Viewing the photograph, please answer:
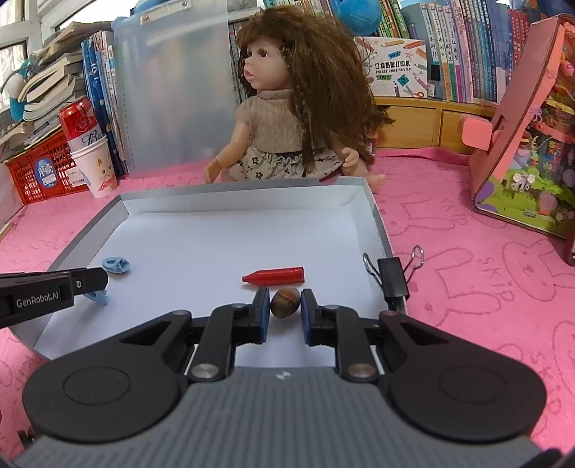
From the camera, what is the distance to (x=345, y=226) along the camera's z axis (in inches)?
9.77

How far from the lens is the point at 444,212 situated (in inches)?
10.15

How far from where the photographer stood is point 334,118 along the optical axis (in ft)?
0.892

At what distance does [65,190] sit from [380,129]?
669 mm

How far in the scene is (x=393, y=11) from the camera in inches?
12.32

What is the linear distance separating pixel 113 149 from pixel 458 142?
0.603m

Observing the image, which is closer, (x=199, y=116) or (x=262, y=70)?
(x=262, y=70)

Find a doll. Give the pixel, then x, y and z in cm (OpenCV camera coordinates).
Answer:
[288,119], at (0.4, -13.2, 30.2)

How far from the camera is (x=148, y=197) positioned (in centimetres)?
30.1

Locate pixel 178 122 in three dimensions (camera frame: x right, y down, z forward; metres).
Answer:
(-0.180, -0.182, 0.402)

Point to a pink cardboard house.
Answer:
(521,151)

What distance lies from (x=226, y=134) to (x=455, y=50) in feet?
1.344

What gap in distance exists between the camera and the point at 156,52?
1.125ft

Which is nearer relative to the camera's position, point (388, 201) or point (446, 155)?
point (388, 201)

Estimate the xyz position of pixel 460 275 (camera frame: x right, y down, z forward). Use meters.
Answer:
(0.147, 0.038, 0.186)

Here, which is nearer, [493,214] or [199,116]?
[493,214]

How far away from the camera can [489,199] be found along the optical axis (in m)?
0.231

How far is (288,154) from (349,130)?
86 millimetres

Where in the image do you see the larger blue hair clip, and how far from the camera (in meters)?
(115,265), 0.218 meters

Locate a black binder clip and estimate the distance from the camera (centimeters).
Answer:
(394,277), 15.2 centimeters

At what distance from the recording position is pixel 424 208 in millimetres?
267
